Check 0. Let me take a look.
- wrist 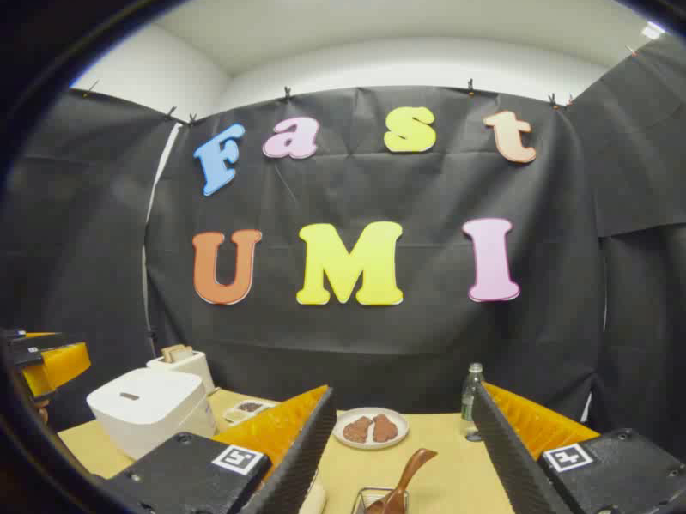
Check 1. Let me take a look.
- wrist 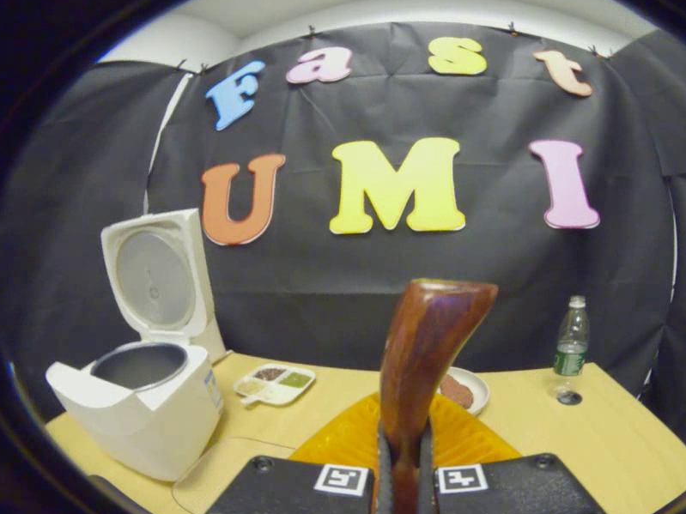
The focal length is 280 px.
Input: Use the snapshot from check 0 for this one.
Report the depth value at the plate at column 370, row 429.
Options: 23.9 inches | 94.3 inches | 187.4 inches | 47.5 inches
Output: 23.9 inches
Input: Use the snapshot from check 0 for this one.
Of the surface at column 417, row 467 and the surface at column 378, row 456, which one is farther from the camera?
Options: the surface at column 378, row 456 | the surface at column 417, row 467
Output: the surface at column 378, row 456
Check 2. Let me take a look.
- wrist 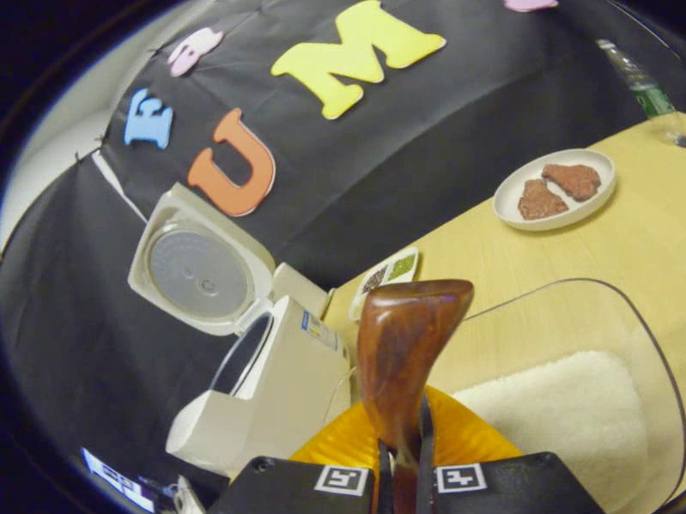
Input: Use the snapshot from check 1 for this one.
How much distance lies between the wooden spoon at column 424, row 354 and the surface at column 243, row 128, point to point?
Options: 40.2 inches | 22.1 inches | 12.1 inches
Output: 40.2 inches
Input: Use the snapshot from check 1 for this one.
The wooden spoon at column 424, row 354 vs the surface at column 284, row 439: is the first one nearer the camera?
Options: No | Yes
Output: Yes
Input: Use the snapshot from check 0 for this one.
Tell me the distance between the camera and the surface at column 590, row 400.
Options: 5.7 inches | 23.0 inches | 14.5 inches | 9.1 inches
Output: 23.0 inches
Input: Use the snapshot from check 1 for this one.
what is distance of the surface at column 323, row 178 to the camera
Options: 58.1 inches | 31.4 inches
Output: 31.4 inches
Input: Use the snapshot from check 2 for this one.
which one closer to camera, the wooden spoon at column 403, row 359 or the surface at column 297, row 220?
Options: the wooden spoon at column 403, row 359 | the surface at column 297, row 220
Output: the wooden spoon at column 403, row 359
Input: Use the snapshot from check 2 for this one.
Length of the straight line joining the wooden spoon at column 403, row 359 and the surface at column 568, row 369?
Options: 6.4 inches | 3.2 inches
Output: 6.4 inches
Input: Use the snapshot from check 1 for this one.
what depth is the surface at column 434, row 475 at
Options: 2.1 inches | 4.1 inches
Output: 2.1 inches
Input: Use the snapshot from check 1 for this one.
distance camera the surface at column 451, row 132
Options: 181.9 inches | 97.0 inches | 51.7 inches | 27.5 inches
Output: 27.5 inches
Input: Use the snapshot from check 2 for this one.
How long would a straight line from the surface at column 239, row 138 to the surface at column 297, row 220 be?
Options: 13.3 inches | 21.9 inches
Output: 13.3 inches
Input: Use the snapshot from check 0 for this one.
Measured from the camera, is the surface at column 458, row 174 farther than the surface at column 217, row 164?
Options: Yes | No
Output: No
